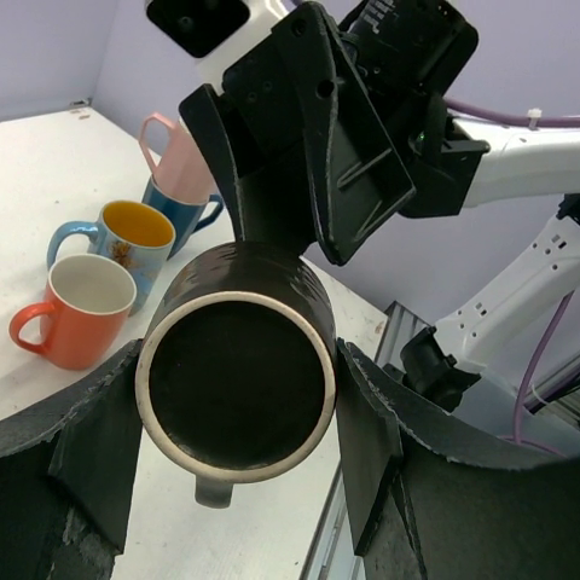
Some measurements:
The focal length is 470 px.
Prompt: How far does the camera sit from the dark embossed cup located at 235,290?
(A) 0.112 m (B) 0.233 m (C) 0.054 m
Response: (A) 0.112 m

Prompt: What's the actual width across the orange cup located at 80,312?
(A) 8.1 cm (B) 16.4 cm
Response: (A) 8.1 cm

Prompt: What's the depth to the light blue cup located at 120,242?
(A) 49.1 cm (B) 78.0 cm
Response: (A) 49.1 cm

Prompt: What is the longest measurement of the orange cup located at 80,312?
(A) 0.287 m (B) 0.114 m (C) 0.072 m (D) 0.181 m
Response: (B) 0.114 m

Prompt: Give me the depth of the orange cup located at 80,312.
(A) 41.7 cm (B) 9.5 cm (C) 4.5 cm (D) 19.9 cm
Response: (A) 41.7 cm

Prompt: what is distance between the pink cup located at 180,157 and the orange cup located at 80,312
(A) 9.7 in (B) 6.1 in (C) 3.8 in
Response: (A) 9.7 in

